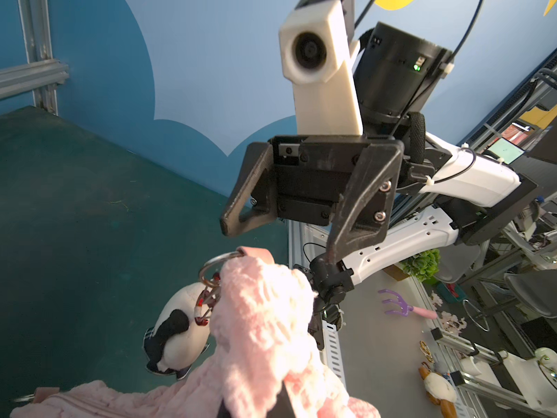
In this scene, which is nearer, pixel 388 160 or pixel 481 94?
pixel 388 160

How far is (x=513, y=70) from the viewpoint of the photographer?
53.1 centimetres

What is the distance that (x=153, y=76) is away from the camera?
0.554 metres

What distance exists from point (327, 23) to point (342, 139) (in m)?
0.064

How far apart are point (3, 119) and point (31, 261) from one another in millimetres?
346

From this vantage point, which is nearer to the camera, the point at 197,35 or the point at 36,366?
the point at 36,366

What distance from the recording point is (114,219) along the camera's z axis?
0.432 metres

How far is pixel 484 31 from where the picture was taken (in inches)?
19.77

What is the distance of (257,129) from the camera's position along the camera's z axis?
2.046 feet

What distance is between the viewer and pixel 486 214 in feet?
1.383

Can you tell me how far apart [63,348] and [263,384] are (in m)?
0.368

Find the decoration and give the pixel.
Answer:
[179,333]

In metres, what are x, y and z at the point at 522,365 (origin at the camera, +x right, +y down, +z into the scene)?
(0.664, 0.401, 0.667)

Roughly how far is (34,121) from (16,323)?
0.441 metres

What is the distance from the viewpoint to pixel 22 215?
1.152ft

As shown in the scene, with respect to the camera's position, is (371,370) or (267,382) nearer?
(267,382)

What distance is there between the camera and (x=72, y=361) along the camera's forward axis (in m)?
0.269

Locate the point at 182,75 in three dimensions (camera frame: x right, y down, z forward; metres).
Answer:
(-0.228, -0.291, 0.555)
